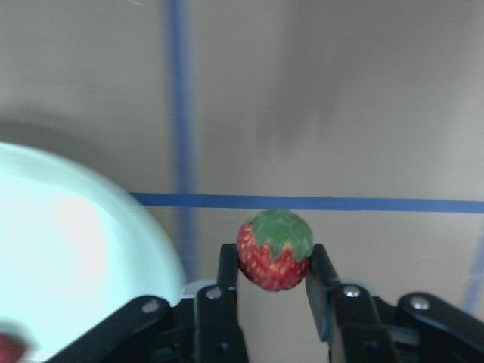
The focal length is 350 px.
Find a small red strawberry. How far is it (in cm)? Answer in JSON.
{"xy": [274, 241], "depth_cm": 14.1}
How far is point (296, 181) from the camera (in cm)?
23.8
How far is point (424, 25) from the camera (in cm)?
21.2
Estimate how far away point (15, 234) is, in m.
0.219
